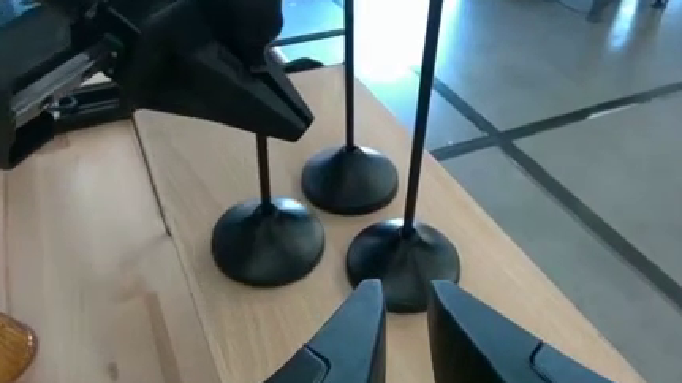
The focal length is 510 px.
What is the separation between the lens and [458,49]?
275.4 centimetres

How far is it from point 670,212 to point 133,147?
185.3cm

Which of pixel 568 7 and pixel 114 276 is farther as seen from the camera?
pixel 568 7

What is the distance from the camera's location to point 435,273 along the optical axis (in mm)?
287

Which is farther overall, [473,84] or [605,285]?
[473,84]

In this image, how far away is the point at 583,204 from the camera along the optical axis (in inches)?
71.69

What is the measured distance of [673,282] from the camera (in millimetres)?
1550

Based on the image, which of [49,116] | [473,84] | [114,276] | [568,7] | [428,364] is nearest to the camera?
[49,116]

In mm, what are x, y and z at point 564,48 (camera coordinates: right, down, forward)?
(1225, -783, 2783)

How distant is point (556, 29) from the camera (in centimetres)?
297.7

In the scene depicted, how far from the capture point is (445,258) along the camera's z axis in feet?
0.971

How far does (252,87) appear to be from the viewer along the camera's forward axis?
23.0 cm

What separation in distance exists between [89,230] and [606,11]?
11.429 feet

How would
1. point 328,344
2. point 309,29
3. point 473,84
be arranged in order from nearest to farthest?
1. point 328,344
2. point 473,84
3. point 309,29

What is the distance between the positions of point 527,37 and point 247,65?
9.764 ft

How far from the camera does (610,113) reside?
7.533ft

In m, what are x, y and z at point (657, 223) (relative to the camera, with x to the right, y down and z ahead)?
(1.124, 0.114, 1.748)

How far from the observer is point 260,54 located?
23.8 cm

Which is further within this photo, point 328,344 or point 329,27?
point 329,27

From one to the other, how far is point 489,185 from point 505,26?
1493mm

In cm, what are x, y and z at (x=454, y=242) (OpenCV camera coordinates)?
(7.3, 3.3, 32.2)

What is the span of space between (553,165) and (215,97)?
1983 millimetres

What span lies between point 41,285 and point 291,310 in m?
0.320
